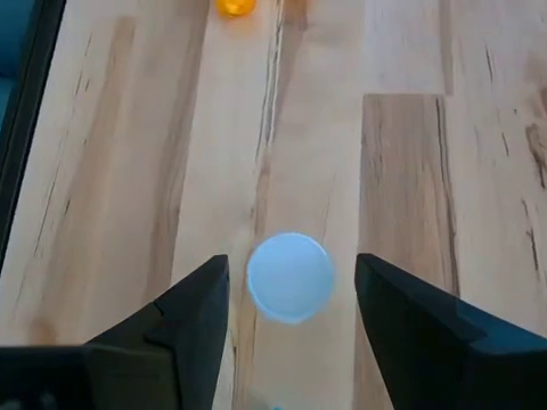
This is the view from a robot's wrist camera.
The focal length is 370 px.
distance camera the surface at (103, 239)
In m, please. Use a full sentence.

The surface at (103, 239) lies at roughly 0.185 m from the camera.

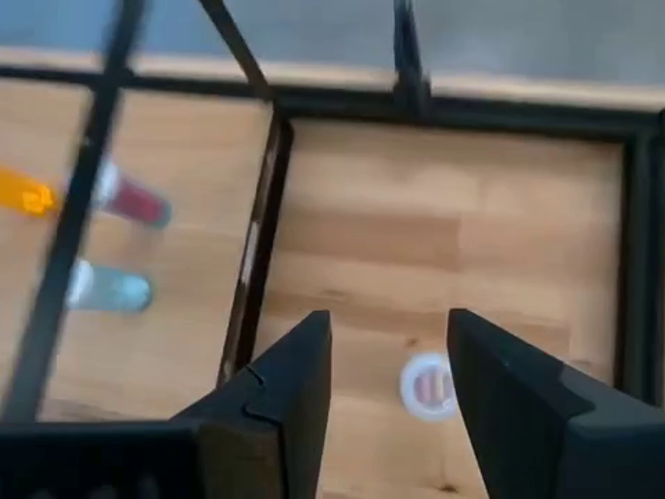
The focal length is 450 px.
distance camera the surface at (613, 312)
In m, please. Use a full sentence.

The surface at (613, 312) lies at roughly 0.271 m from the camera.

